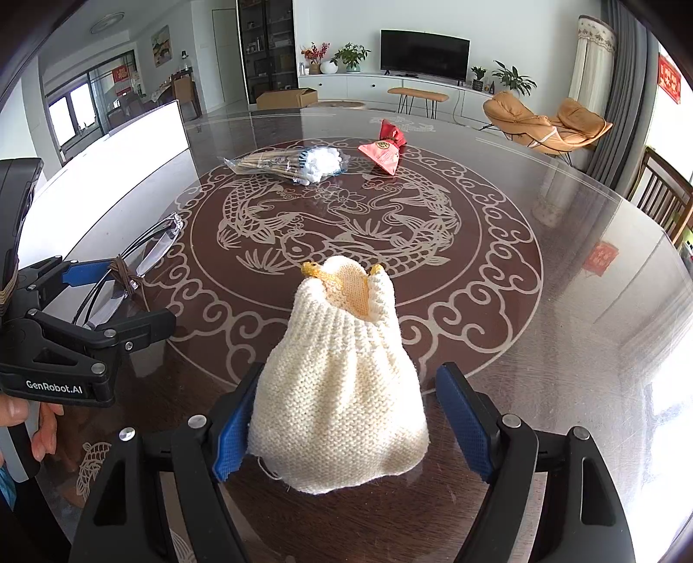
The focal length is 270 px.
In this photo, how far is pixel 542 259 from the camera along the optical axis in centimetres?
17.5

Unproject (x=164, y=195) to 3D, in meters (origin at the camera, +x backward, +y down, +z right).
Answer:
(-0.254, -0.126, -0.233)

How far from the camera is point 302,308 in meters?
0.108

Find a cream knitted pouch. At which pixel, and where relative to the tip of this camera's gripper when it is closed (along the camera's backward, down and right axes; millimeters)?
[342,381], offset (46, -9, -4)

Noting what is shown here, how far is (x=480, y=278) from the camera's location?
0.531 ft

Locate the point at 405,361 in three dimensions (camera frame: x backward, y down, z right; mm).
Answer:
(-92, 23, 19)

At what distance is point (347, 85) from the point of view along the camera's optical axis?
2.139 meters

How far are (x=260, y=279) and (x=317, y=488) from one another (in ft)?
0.422

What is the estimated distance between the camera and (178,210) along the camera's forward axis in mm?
226

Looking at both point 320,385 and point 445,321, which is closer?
point 320,385

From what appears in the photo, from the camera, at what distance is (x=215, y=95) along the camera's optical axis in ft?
9.602

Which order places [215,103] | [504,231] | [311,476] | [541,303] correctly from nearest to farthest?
[311,476] → [541,303] → [504,231] → [215,103]

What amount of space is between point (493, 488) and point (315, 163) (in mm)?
252

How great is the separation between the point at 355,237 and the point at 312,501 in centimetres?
16.3

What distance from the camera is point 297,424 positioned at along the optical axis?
0.073m

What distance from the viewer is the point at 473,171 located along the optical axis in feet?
0.863

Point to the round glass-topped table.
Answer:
(563, 303)

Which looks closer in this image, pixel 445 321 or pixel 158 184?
pixel 445 321

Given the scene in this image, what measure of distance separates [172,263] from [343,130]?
0.309 meters
